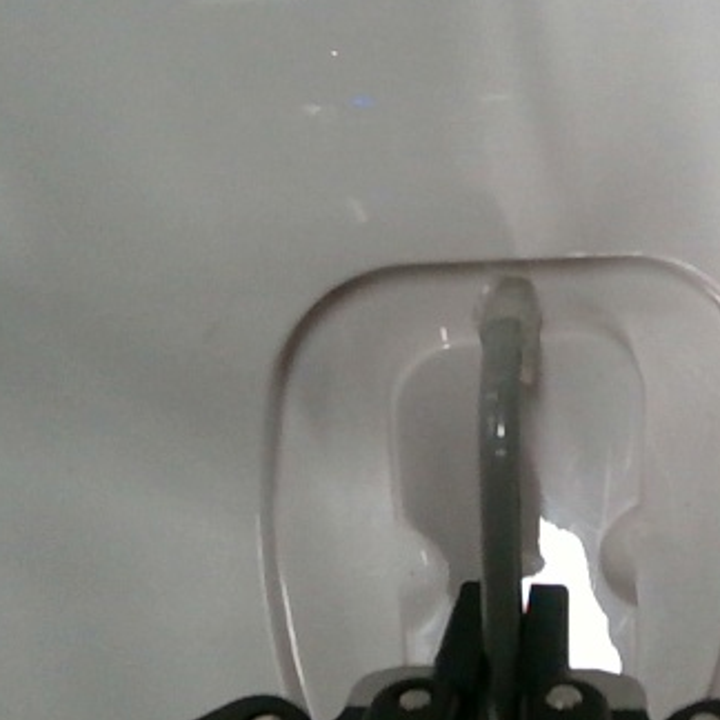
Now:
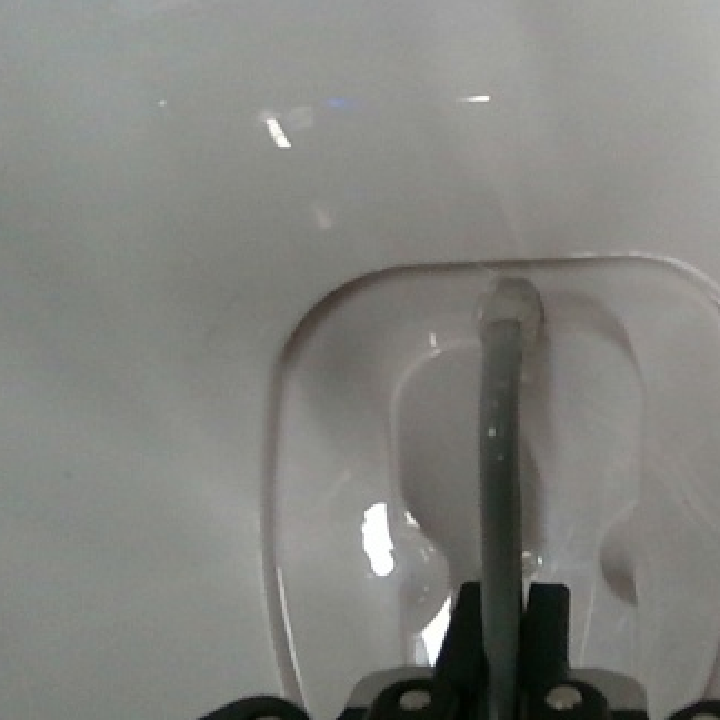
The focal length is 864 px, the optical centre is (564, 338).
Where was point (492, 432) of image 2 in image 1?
moved
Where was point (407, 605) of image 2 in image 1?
moved
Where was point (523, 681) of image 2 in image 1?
on the gripper
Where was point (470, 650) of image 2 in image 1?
on the gripper
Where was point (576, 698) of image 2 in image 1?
on the gripper
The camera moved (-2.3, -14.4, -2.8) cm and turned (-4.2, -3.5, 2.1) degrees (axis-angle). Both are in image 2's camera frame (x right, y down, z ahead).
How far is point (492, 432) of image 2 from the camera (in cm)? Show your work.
Same point in image 1: it moved, so can't triangulate
Estimated depth ~ 11.5 cm
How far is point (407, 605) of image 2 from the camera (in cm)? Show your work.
Same point in image 1: it moved, so can't triangulate
Estimated depth ~ 15.3 cm
